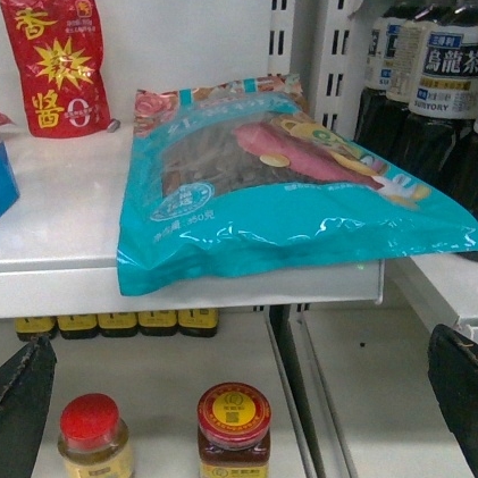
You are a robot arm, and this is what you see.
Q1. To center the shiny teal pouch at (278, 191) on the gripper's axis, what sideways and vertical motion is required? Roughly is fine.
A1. Right 41 mm and down 35 mm

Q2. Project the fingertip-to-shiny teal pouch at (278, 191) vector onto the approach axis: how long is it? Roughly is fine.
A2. 175 mm

